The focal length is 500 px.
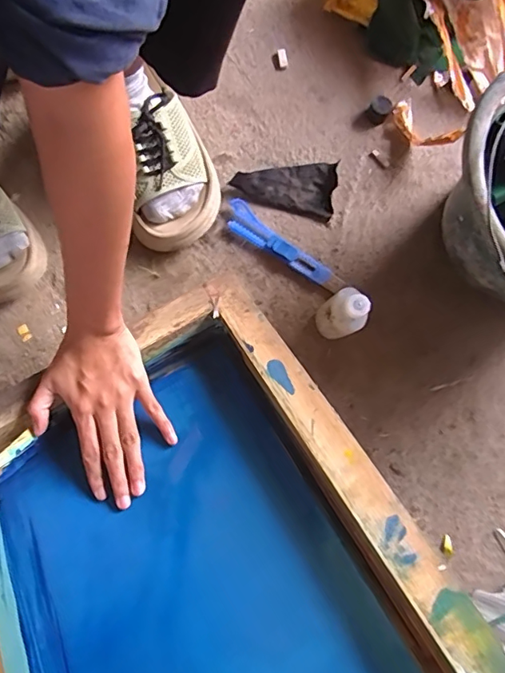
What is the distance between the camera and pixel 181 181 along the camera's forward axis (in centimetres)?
49.5

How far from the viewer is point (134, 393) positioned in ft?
1.494

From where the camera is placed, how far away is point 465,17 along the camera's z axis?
53.7 centimetres

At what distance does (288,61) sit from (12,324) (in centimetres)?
44.1

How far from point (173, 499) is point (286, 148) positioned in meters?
0.389

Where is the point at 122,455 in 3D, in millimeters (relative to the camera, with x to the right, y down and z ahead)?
(-116, 104, 451)

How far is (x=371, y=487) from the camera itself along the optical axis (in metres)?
0.397

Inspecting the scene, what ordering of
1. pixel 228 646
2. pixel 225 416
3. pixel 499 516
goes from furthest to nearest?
pixel 499 516 > pixel 225 416 > pixel 228 646

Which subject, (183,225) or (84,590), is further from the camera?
(183,225)

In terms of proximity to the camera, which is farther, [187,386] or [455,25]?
[455,25]

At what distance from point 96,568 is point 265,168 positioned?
16.80 inches

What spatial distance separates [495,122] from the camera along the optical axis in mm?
420

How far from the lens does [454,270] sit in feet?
1.825

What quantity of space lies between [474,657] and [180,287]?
37.9cm

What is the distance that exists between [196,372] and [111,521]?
0.150m

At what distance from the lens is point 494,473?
1.744 feet

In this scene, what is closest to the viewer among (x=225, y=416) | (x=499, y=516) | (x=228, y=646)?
(x=228, y=646)

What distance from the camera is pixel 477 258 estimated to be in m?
0.476

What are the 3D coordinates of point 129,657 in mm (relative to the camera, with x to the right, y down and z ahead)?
(-93, 237, 397)

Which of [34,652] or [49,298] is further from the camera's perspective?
[49,298]

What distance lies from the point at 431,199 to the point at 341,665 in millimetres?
449

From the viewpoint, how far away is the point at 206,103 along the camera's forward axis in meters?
0.560

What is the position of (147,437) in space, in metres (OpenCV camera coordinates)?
(-0.097, 0.091, 0.465)
